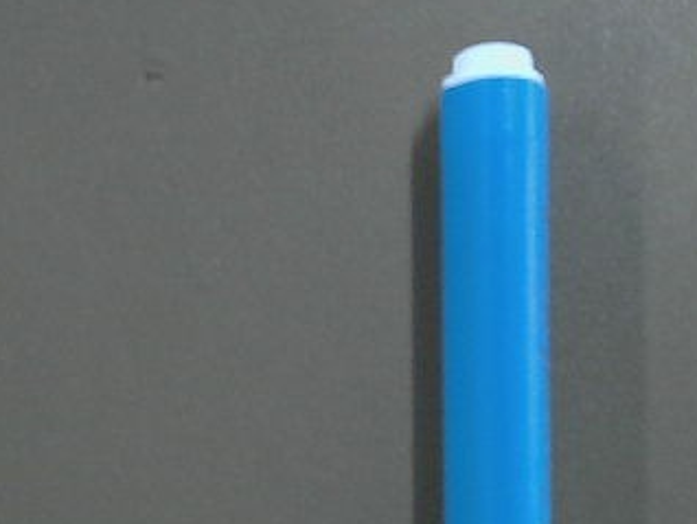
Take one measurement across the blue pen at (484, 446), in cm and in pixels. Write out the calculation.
Real size ~ 1.4 cm
Edges: (444, 447), (552, 445)
Size in the image = sqrt((552 - 444)**2 + (447 - 445)**2) = 108 px
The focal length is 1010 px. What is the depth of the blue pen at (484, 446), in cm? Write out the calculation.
Distance from the camera = focal length * real size / size in the image = 1010 * 1.4 / 108 = 13.1 cm
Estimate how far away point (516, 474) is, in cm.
13.2
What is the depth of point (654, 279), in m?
0.158
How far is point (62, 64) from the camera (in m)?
0.155
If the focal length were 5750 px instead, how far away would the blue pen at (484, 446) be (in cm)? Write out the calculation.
Distance from the camera = focal length * real size / size in the image = 5750 * 1.4 / 108 = 74.5 cm
